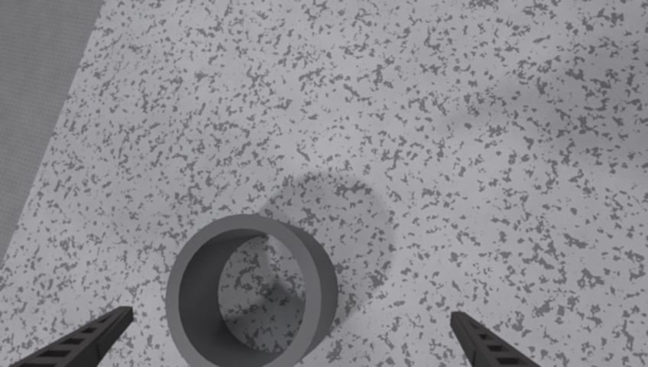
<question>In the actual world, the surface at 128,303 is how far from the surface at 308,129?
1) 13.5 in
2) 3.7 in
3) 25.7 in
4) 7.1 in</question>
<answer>4) 7.1 in</answer>
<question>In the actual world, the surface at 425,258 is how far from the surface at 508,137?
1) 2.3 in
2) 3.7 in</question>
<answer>2) 3.7 in</answer>
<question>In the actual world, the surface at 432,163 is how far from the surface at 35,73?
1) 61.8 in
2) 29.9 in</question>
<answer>1) 61.8 in</answer>
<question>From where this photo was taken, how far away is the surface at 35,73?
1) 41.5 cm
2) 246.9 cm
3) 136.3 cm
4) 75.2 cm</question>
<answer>3) 136.3 cm</answer>
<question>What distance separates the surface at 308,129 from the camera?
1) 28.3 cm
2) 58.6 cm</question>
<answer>1) 28.3 cm</answer>
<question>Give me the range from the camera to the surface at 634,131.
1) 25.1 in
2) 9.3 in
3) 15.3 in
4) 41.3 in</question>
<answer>2) 9.3 in</answer>
